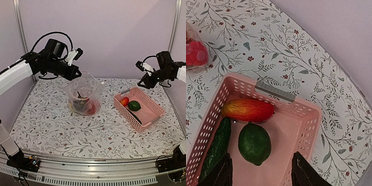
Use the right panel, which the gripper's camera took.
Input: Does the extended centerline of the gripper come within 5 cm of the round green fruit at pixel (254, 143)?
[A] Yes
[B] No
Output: B
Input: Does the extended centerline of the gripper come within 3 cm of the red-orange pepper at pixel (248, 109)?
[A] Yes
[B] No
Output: B
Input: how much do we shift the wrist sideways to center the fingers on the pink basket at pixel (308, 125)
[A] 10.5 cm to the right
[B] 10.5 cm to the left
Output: A
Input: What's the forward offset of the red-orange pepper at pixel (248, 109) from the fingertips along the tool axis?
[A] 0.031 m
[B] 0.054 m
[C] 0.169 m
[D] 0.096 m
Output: C
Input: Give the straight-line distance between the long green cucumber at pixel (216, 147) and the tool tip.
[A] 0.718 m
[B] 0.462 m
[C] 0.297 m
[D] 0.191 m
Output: D
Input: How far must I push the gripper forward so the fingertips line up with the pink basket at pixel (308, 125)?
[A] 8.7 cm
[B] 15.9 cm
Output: B
